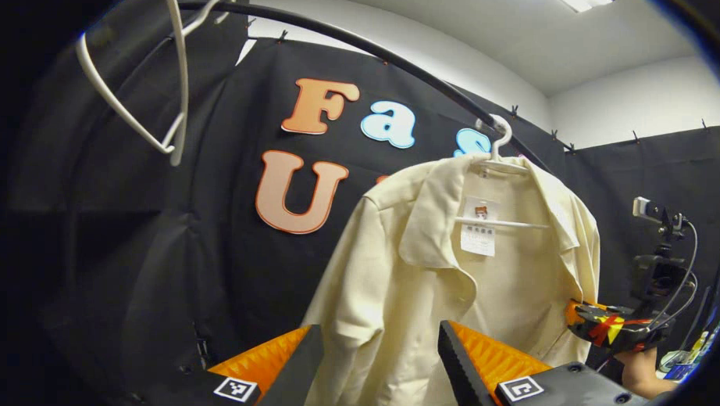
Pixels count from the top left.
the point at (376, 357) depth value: 27.9 cm.
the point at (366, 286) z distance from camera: 29.6 cm.
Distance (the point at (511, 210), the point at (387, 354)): 28.8 cm.
